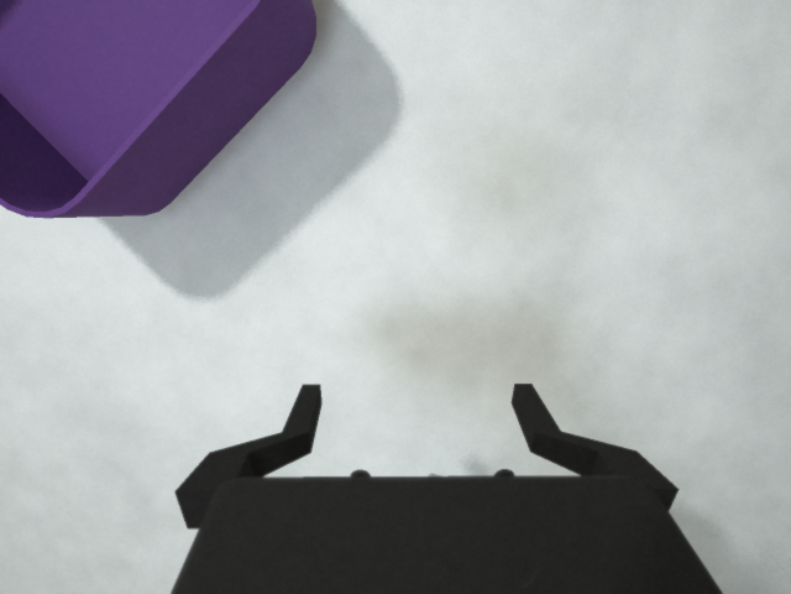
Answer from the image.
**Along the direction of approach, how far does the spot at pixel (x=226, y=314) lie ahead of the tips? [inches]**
That'd be 4.1 in.

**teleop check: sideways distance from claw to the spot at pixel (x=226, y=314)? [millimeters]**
For the spot at pixel (x=226, y=314): 111 mm to the left.

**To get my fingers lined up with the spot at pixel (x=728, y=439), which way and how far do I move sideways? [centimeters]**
20.5 cm to the right, more or less.

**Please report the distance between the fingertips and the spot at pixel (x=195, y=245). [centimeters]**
It measures 17.1 cm.

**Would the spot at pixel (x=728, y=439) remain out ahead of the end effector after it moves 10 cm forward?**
No.

